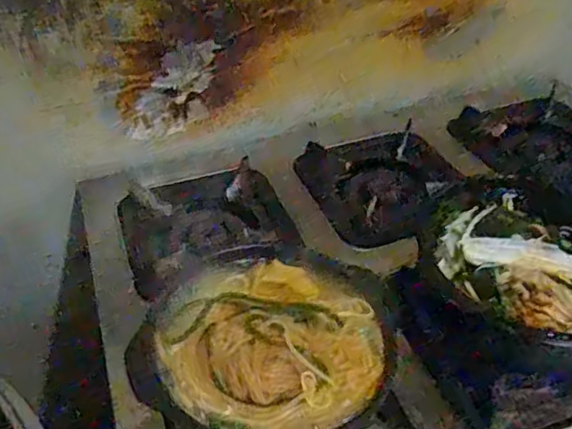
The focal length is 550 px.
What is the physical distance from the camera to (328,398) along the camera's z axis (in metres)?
0.37

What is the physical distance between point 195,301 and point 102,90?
324 millimetres

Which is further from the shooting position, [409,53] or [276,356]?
[409,53]

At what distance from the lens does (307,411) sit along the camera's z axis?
14.12 inches

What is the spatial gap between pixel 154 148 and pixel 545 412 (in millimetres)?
498

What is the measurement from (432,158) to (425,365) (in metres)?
0.30

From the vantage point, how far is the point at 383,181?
0.70 metres

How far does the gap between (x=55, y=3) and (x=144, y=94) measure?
146 mm

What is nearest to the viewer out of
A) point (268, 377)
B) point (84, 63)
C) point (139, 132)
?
point (268, 377)

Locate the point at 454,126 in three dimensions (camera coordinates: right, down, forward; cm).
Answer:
(22.7, -12.1, 77.3)

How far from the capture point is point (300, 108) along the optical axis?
747 millimetres

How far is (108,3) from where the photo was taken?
554 mm

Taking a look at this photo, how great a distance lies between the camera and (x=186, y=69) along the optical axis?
64.7cm

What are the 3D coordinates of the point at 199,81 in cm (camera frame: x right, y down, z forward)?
(-10.5, -16.1, 66.4)

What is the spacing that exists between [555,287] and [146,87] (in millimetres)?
469

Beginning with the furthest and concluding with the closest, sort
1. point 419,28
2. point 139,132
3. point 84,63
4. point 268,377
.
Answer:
point 419,28 → point 139,132 → point 84,63 → point 268,377

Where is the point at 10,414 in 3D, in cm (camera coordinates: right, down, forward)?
(-28.8, 20.9, 56.3)

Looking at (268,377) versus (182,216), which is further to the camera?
(182,216)

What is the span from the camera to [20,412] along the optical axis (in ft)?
1.86

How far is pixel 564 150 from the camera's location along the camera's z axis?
29.31 inches

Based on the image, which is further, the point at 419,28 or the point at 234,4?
the point at 419,28

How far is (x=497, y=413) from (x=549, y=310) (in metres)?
0.09

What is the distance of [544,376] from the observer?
0.48 m
